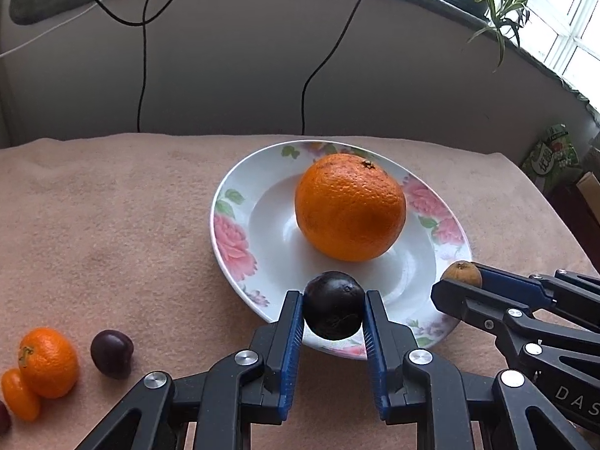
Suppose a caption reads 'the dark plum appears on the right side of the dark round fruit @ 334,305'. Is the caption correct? no
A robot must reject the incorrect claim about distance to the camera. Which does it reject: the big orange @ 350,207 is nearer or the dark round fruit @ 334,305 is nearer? the big orange is nearer
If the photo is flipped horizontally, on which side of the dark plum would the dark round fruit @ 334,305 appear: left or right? left
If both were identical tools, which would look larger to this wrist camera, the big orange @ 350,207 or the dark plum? the dark plum
